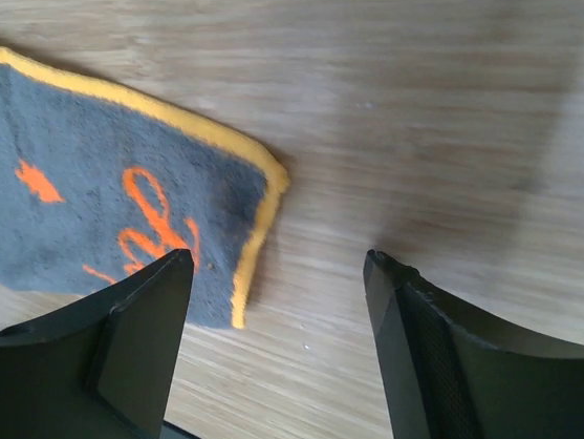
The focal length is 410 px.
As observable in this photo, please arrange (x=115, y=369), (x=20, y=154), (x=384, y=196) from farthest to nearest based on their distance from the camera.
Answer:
(x=20, y=154) → (x=384, y=196) → (x=115, y=369)

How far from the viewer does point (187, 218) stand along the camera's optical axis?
0.18 metres

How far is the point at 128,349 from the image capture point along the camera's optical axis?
0.296ft

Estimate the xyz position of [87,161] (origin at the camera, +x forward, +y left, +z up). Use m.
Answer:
(0.198, 0.100, 0.029)

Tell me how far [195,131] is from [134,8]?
4.7 centimetres

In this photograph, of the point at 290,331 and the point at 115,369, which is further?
the point at 290,331

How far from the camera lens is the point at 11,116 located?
0.20 m

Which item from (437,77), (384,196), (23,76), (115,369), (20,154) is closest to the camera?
(115,369)

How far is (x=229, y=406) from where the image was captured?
0.27m

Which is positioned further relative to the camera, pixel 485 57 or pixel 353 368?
pixel 353 368

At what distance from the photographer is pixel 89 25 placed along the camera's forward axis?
15.6 cm

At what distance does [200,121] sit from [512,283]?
0.12 m

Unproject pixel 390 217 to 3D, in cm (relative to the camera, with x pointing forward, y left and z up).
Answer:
(13.9, -3.3, 0.1)

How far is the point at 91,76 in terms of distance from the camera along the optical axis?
0.554 feet

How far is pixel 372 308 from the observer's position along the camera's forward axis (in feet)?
0.49

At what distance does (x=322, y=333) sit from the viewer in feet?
0.61

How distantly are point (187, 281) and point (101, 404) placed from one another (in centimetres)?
6.2

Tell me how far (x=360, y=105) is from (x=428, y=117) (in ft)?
0.07

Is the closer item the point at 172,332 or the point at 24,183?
the point at 172,332

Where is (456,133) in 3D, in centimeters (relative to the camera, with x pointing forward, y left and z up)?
(11.5, -4.6, 2.4)

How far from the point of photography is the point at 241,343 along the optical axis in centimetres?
22.0

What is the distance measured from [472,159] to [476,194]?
11 mm

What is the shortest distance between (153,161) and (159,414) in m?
0.10
